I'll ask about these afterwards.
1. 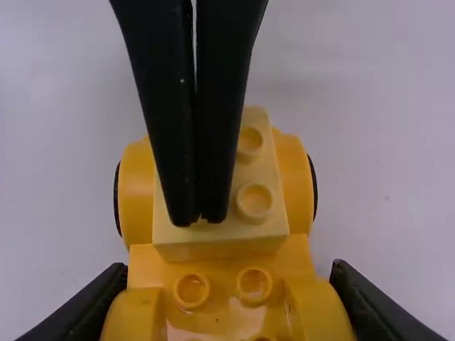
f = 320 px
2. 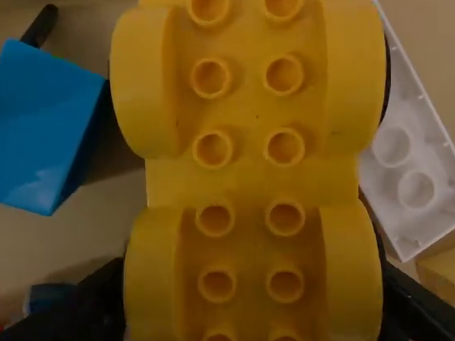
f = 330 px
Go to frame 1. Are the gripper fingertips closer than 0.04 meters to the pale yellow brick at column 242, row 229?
Yes
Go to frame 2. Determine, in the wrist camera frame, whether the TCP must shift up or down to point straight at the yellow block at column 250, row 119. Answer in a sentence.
It's up.
